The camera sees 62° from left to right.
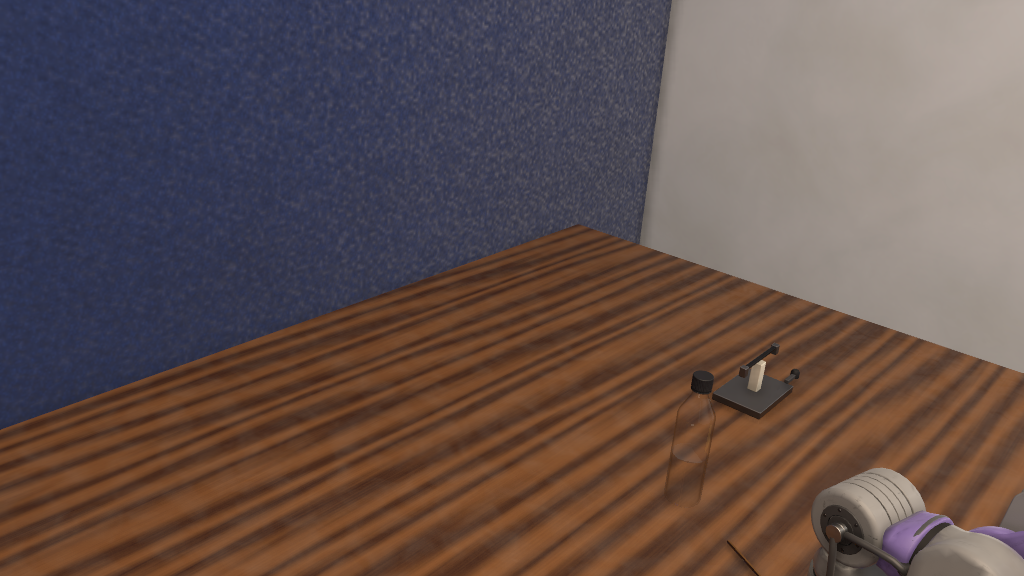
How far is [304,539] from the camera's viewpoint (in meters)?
1.080

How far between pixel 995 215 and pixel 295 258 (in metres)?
1.581

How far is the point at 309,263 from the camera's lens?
167.3cm

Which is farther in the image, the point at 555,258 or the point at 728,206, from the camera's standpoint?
the point at 728,206

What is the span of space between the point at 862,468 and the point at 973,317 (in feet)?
3.212

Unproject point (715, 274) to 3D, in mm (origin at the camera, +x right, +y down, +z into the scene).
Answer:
(478, -32, 1990)

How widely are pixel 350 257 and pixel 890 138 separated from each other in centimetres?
133.8

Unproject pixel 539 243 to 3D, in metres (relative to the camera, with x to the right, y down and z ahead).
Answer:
(0.068, -0.110, 2.103)

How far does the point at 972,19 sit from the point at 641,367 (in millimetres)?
1140

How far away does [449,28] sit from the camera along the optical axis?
1759mm

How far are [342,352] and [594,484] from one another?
552 millimetres

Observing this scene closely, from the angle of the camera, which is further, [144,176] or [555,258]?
[555,258]

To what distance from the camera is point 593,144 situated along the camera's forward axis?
90.23 inches

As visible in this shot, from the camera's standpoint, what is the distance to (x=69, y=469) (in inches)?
46.41

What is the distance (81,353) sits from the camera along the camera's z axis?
1372 millimetres

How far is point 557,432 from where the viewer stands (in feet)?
4.398

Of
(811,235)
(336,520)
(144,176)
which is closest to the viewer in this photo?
(336,520)

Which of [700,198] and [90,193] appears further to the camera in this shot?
[700,198]

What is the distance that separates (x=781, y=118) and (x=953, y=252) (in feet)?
1.782

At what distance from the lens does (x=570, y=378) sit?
4.920 feet

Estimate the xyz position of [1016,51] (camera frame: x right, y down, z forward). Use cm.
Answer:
(110.4, -51.8, 185.6)

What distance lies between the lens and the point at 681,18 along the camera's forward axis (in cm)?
235.8

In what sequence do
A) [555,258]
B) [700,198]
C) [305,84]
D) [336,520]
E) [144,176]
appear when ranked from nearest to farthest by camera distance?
[336,520] < [144,176] < [305,84] < [555,258] < [700,198]
